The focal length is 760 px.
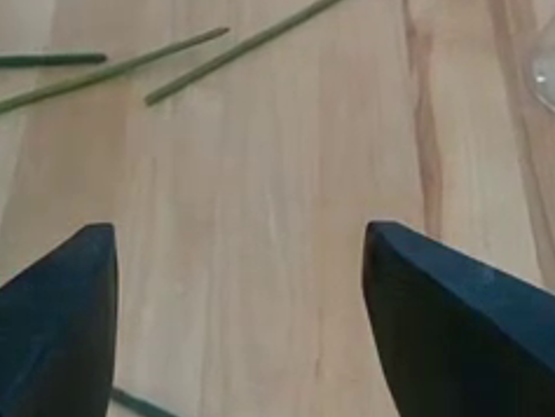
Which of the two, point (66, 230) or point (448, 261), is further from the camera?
point (66, 230)

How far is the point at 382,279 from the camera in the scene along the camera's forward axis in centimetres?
10.2

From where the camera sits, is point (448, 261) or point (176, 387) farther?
point (176, 387)

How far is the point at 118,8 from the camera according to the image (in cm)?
39.9

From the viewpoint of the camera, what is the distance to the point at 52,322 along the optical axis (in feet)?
0.243

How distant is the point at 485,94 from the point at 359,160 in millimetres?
82

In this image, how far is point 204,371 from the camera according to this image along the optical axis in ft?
1.005

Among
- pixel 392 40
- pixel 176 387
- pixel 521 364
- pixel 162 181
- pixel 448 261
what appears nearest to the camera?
pixel 521 364

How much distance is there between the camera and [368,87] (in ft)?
1.285

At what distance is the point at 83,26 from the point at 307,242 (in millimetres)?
167

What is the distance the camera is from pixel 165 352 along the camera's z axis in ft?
1.009

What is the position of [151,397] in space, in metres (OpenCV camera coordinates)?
(-0.050, 0.073, 0.298)

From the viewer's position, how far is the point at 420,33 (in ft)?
1.365

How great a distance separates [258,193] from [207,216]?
0.027m

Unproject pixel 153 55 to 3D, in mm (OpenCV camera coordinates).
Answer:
(-64, -79, 384)

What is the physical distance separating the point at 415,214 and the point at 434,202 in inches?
0.48

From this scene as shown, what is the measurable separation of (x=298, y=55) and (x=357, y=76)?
0.032 meters

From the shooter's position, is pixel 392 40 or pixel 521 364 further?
pixel 392 40

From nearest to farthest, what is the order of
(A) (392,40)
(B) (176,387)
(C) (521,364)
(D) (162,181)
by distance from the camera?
(C) (521,364) < (B) (176,387) < (D) (162,181) < (A) (392,40)

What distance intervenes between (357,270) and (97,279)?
0.256m

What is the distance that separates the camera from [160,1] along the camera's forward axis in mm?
404

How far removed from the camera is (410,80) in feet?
1.303

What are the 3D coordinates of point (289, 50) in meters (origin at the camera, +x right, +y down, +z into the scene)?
(0.005, -0.083, 0.397)
